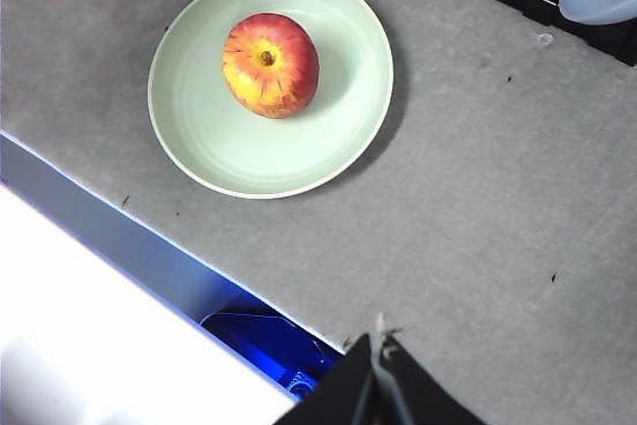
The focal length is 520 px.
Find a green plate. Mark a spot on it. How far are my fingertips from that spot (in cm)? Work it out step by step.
Where the fingertips would meet: at (378, 347), depth ~ 13.4 cm
Green plate: at (336, 122), depth ~ 42.2 cm
Forward = object depth - fingertip depth = 42.2 - 13.4 = 28.8 cm
Right of the fingertips ~ -3.4 cm
Down from the fingertips ~ -12.6 cm
Distance = sqrt(forward**2 + right**2 + down**2) = sqrt(28.8**2 + (-3.4)**2 + (-12.6)**2) = 31.6 cm
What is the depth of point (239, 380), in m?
0.39
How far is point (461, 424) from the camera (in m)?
0.09
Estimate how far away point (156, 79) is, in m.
0.42
